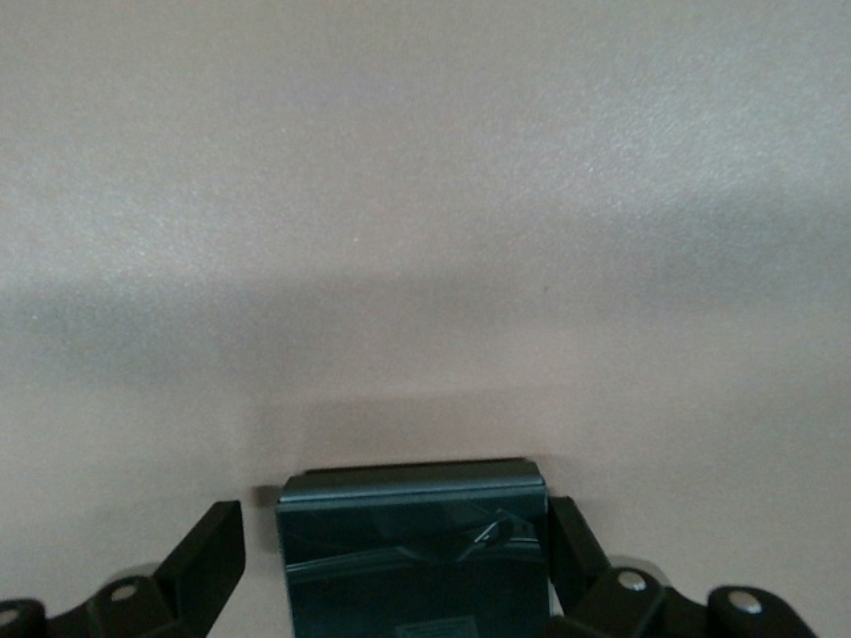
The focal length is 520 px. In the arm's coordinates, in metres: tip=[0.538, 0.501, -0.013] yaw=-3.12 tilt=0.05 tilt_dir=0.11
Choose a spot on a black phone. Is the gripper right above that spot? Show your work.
Black phone: pixel (414, 557)
Where the gripper would land: (394, 508)
Gap right in the picture ≈ 0.009 m
Gap up in the picture ≈ 0.002 m
Picture right, in the arm's axes = (cos(yaw), sin(yaw)) = (cos(-3.12), sin(-3.12)) = (-1.000, -0.022)
Picture up, in the arm's axes = (-sin(yaw), cos(yaw)) = (0.022, -1.000)
Move = gap right * picture right + gap up * picture up = 0.009 * (-1.000, -0.022) + 0.002 * (0.022, -1.000) = (-0.009, -0.002) m
Goal = tip + move = (0.538, 0.501) + (-0.009, -0.002) = (0.529, 0.499) m
Length of the move = sqrt((-0.009)^2 + (-0.002)^2) = 0.009 m
Lined up (within 0.02 m)? 0.009 < 0.02, so yes
